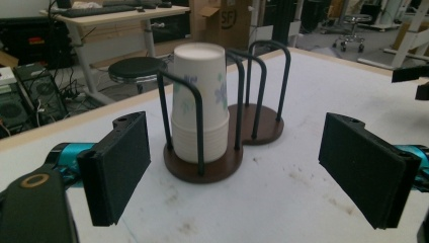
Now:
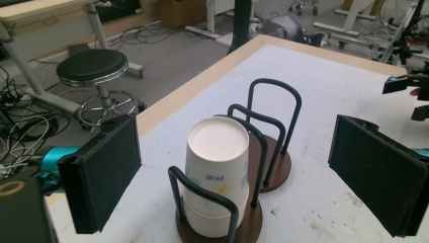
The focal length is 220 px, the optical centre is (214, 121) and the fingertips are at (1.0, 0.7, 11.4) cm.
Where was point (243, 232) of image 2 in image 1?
[220, 165]
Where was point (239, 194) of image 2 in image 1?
[213, 109]
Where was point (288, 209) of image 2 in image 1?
[271, 160]
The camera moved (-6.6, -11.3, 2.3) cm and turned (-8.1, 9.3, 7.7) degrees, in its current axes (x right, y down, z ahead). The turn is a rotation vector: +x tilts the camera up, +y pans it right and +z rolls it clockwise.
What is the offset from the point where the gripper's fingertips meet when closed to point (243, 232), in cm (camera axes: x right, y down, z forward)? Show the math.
Match in image 1: (220, 165)
Lens distortion: small
Without the rotation = (220, 165) rotated by (8.1, -9.3, -7.7) degrees = (188, 135)
Parallax in y = 135 - 232 = -97 px
Pixels from centre = 135 - 121 = 14 px
Depth = (focal length * move down - pixels from centre * move ahead) / parallax = (220 * (-11.3) - 14 * 2.3) / (-97) = (-2486 - 32.2) / (-97) = -2518.2 / (-97) = 26.0 cm
Right of the camera = (x - centre x) * depth / focal length = (243 - 214) * 26.0 / 220 = 3.4 cm
Down from the camera = (y - centre y) * depth / focal length = (232 - 121) * 26.0 / 220 = 13.1 cm
From the fingertips = (right, down, depth) - fingertips = (3.4, 13.1, 26.0) - (1.0, 0.7, 11.4) = (2.4, 12.4, 14.6) cm
Would the fingertips close on that exact spot? no
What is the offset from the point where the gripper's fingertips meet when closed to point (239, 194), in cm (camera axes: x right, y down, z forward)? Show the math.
Match in image 1: (213, 109)
Lens distortion: small
Without the rotation = (213, 109) rotated by (8.1, -9.3, -7.7) degrees = (173, 80)
Parallax in y = 80 - 194 = -114 px
Pixels from centre = 80 - 121 = -41 px
Depth = (focal length * move down - pixels from centre * move ahead) / parallax = (220 * (-11.3) - (-41) * 2.3) / (-114) = (-2486 - (-94.3)) / (-114) = -2391.7 / (-114) = 21.0 cm
Right of the camera = (x - centre x) * depth / focal length = (239 - 214) * 21.0 / 220 = 2.4 cm
Down from the camera = (y - centre y) * depth / focal length = (194 - 121) * 21.0 / 220 = 7.0 cm
From the fingertips = (right, down, depth) - fingertips = (2.4, 7.0, 21.0) - (1.0, 0.7, 11.4) = (1.4, 6.3, 9.6) cm
Would the fingertips close on that exact spot? no
